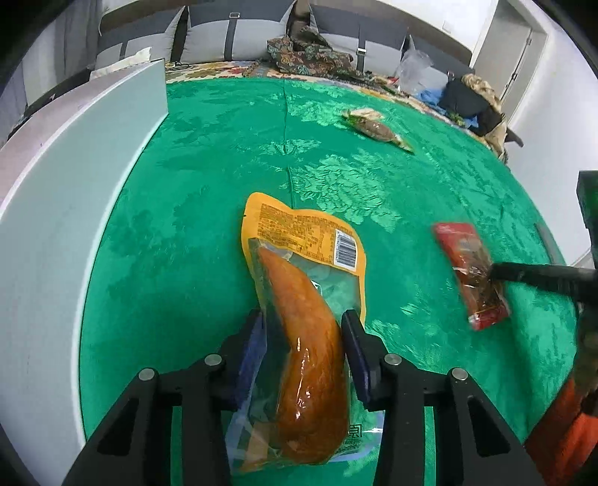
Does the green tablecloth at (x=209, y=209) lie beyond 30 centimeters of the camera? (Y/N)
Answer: N
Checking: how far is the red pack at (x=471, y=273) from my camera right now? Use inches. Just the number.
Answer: 7
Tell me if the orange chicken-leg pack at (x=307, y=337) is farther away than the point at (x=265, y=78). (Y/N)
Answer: N
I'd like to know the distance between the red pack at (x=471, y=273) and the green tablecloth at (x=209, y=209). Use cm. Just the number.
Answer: 24
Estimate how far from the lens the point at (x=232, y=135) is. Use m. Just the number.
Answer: 0.24
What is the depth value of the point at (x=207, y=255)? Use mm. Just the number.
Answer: 152
